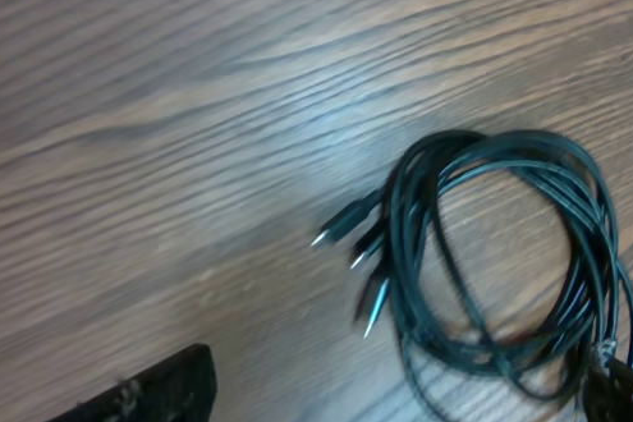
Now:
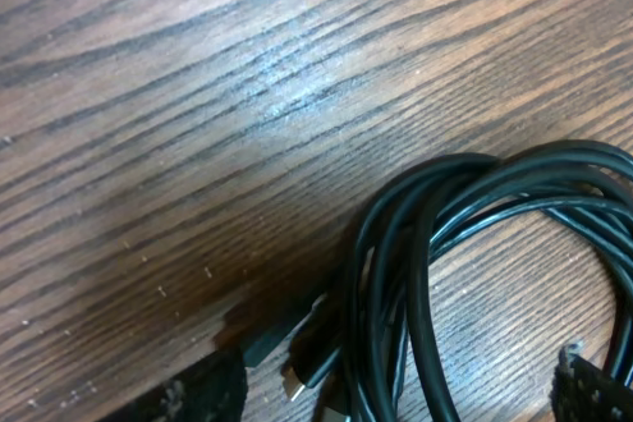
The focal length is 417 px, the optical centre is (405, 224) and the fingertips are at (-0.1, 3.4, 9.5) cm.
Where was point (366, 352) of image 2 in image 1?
[401, 232]
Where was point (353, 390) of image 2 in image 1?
[391, 258]
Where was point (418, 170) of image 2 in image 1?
[440, 138]
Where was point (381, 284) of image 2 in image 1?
[412, 194]
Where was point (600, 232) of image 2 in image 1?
[556, 192]
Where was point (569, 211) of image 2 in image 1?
[535, 176]
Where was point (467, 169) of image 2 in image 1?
[467, 139]
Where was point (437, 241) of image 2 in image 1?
[448, 177]
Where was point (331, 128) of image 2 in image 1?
[390, 111]
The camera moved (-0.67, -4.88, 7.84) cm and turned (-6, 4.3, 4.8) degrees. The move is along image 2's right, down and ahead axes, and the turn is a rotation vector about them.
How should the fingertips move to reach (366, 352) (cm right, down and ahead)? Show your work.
In image 1: (401, 232)
Lens distortion: small
With the camera's turn undone = (401, 232) rotated by (6, -4.3, -4.8) degrees = (368, 190)
Disparity in y = 190 - 352 = -162 px
Pixels from centre = 190 - 224 = -34 px
Depth = (focal length · move down - pixels from centre · move ahead) / disparity = (417 · (-4.88) - (-34) · 7.84) / (-162) = (-2034.96 - (-266.56)) / (-162) = -1768.4 / (-162) = 10.9 cm
Right of the camera = (x - centre x) · depth / focal length = (366 - 405) · 10.9 / 417 = -1.0 cm
Down from the camera = (y - centre y) · depth / focal length = (352 - 224) · 10.9 / 417 = 3.3 cm
Offset = (right, down, depth) - fingertips = (-1.0, 3.3, 10.9) - (-0.1, 3.4, 9.5) = (-0.9, -0.1, 1.4) cm
Between the fingers? maybe
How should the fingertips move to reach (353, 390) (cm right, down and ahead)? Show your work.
In image 1: (391, 258)
Lens distortion: small
With the camera's turn undone = (391, 258) rotated by (6, -4.3, -4.8) degrees = (361, 217)
Disparity in y = 217 - 390 = -173 px
Pixels from centre = 217 - 224 = -7 px
Depth = (focal length · move down - pixels from centre · move ahead) / disparity = (417 · (-4.88) - (-7) · 7.84) / (-173) = (-2034.96 - (-54.88)) / (-173) = -1980.08 / (-173) = 11.4 cm
Right of the camera = (x - centre x) · depth / focal length = (353 - 405) · 11.4 / 417 = -1.4 cm
Down from the camera = (y - centre y) · depth / focal length = (390 - 224) · 11.4 / 417 = 4.5 cm
Offset = (right, down, depth) - fingertips = (-1.4, 4.5, 11.4) - (-0.1, 3.4, 9.5) = (-1.3, 1.1, 1.9) cm
Between the fingers? no
